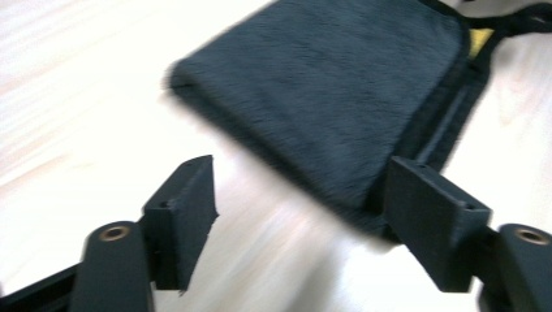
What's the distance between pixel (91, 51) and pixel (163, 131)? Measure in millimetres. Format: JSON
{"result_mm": 90}
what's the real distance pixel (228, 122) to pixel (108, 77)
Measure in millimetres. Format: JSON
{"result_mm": 88}
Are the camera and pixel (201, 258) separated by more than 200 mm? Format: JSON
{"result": false}
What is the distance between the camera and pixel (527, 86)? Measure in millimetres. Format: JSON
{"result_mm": 206}
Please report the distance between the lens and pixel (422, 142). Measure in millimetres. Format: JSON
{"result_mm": 162}
